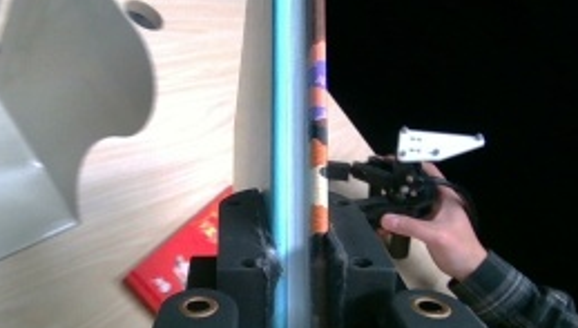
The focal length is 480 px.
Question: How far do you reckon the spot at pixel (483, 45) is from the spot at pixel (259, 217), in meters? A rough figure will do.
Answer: 1.36

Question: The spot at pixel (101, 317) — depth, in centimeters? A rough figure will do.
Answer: 34

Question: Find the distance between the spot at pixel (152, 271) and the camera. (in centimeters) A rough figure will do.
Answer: 38

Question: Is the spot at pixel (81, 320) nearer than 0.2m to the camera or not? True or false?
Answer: false

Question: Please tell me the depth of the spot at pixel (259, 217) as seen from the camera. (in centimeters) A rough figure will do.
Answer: 9

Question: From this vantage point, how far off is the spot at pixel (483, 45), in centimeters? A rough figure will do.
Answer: 132

